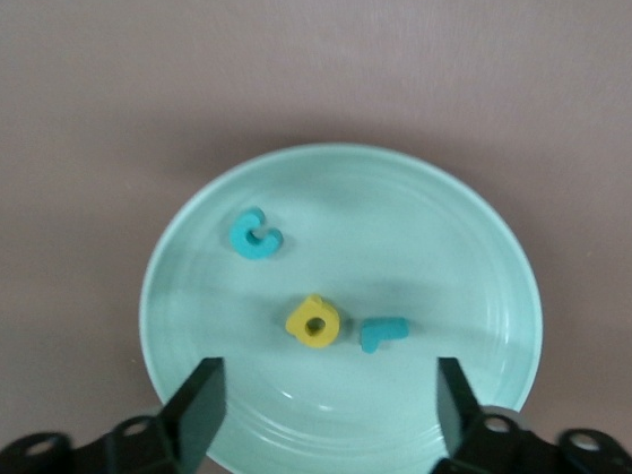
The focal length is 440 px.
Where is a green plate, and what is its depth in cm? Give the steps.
Location: (389, 237)
Opposite edges: (140, 308), (539, 308)
Apparent size = 539 - 140 = 399 px
Physical size ~ 19.4 cm
Distance = focal length * physical size / apparent size = 440 * 19.4 / 399 = 21.4 cm
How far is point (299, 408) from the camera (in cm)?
25.2
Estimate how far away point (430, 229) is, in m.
0.221
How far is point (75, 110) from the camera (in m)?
0.218
